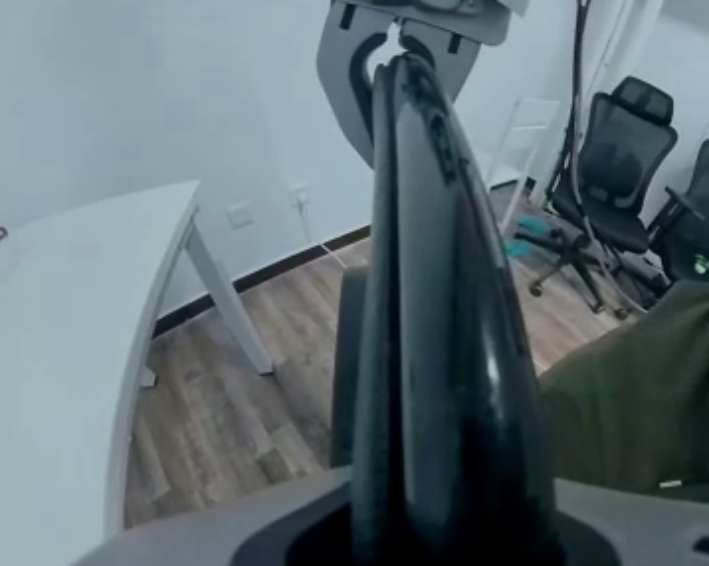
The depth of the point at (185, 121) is 86 cm.
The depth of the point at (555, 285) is 145 cm.
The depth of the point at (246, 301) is 138 cm.
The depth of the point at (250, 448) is 94 cm.
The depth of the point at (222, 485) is 85 cm.
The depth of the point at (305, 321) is 130 cm.
